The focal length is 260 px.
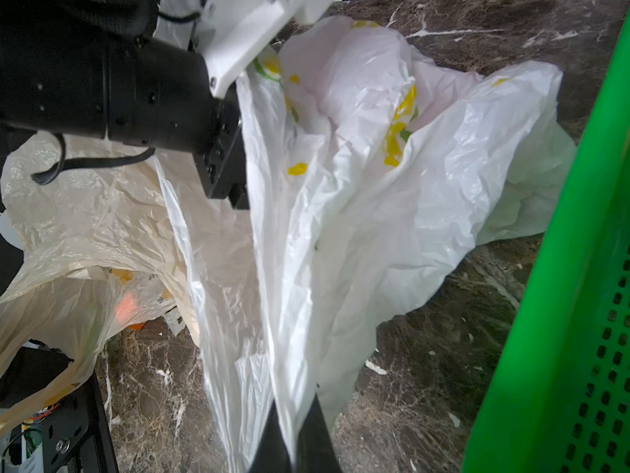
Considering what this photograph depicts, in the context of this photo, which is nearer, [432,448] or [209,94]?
[209,94]

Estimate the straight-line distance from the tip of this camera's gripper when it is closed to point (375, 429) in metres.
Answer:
0.14

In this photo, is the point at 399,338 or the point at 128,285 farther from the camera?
the point at 128,285

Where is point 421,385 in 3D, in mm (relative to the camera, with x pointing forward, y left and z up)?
(202, -78, -103)

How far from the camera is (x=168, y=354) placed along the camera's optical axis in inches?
11.55

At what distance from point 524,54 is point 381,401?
365 millimetres

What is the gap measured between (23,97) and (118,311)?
0.28 metres

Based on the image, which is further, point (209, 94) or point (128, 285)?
point (128, 285)

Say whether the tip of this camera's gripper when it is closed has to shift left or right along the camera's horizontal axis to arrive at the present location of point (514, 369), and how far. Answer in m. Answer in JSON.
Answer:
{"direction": "right", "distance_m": 0.087}

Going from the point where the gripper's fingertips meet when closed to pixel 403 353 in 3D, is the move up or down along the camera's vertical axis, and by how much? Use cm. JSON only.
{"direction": "down", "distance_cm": 3.4}

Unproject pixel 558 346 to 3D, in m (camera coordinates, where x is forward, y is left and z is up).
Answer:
(0.122, -0.104, -0.044)

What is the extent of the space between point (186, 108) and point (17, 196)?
22.7cm

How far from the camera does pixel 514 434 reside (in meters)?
0.11

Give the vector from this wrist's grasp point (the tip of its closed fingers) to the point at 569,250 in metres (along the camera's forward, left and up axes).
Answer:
(0.036, -0.117, 0.047)

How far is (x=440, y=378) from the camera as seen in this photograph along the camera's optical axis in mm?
201

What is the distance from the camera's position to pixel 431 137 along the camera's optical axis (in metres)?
0.14

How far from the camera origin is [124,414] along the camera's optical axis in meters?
0.28

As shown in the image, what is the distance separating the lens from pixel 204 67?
14.9 centimetres

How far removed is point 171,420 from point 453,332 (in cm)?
27.8

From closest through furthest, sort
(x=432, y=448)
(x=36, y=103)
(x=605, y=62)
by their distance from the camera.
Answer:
(x=36, y=103)
(x=432, y=448)
(x=605, y=62)

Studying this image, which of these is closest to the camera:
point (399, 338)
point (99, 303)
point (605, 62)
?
point (399, 338)

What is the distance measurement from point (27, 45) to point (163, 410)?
0.30 metres

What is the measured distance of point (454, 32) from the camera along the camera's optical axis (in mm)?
375

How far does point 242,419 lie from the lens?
0.13 m

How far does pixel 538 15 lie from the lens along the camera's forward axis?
33.5 cm

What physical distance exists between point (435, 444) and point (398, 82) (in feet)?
0.70

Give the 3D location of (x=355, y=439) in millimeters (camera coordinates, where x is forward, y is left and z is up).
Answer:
(198, -30, -141)
